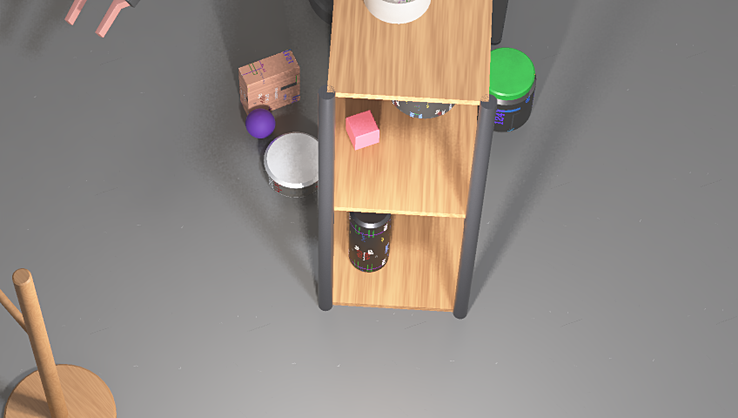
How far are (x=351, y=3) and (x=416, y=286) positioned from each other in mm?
545

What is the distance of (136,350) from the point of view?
2794mm

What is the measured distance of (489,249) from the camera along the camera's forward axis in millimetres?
2871

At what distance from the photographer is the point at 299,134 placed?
9.533 feet

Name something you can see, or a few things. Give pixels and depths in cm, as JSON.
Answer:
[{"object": "box", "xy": [270, 83], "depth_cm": 289.7}]

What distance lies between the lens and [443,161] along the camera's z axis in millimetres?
2619

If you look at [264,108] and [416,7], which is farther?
[264,108]

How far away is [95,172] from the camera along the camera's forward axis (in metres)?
2.912

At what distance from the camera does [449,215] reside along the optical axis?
259.0cm

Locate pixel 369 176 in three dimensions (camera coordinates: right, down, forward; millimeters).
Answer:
(1, -39, 2607)

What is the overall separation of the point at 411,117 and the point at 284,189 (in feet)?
0.981

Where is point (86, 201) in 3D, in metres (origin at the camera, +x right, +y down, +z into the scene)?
(-0.374, -0.010, 2.892)

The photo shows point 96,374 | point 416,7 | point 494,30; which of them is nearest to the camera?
point 416,7

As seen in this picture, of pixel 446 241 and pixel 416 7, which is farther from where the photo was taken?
pixel 446 241

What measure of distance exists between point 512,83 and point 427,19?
1.625ft

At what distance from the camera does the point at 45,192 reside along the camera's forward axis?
9.504ft

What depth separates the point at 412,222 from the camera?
113.30 inches

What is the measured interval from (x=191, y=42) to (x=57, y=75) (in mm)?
188
